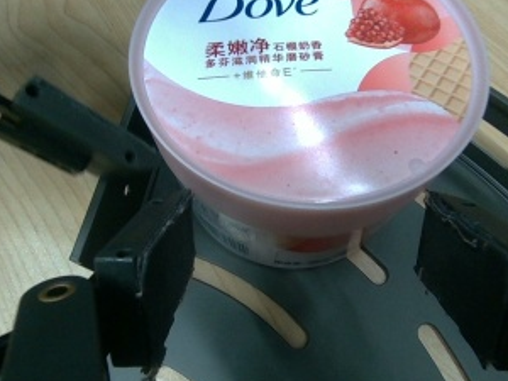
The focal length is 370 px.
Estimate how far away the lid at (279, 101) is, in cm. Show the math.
Actual span ≈ 9.3 cm
Edges: (138, 101), (485, 101)
Apparent span = 485 - 138 = 347 px
Depth = focal length * actual span / apparent span = 370 * 9.3 / 347 = 9.9 cm
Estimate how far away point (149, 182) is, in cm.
14.6
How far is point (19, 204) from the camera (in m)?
0.158
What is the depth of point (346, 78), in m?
0.097
